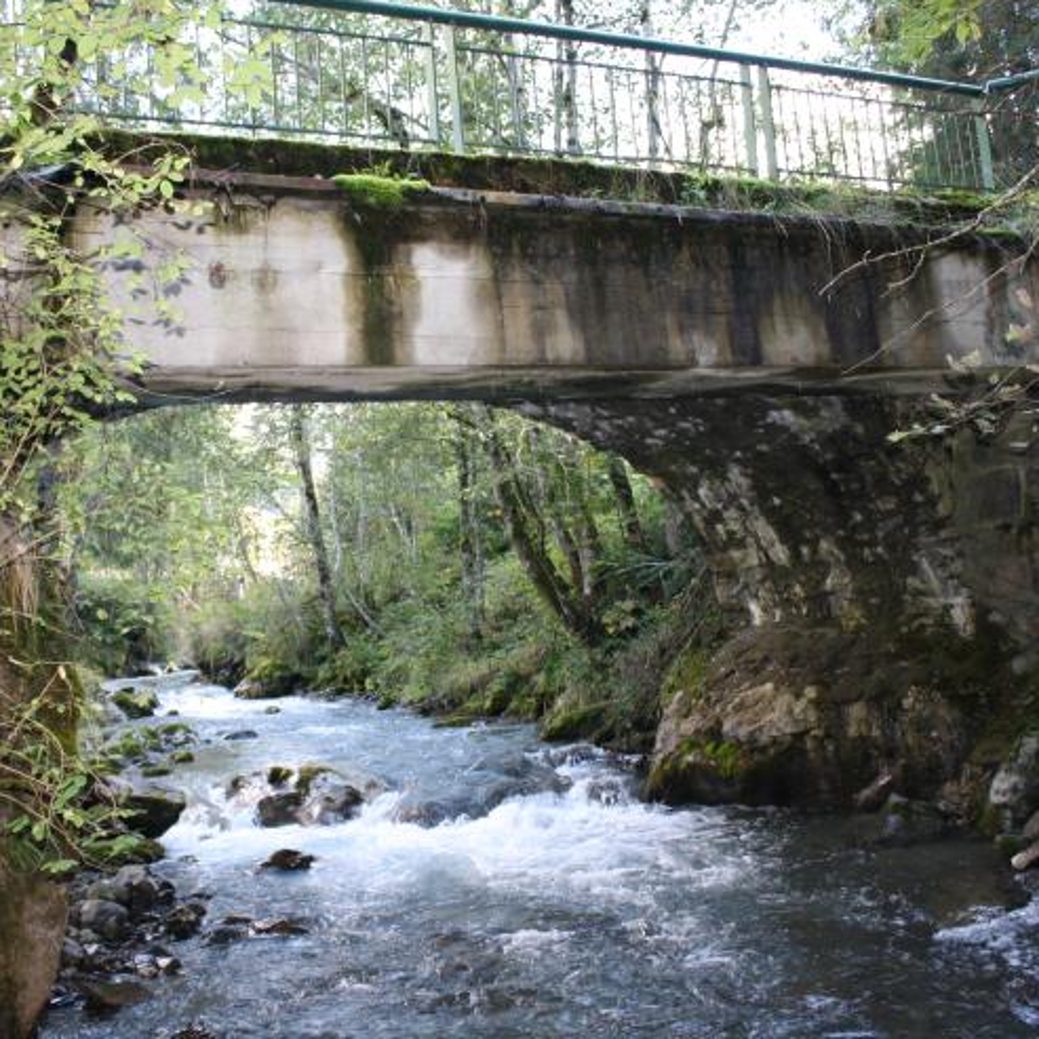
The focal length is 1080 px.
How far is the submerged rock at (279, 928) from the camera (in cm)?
705.5
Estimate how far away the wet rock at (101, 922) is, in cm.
696.9
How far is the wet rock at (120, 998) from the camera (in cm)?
583.2
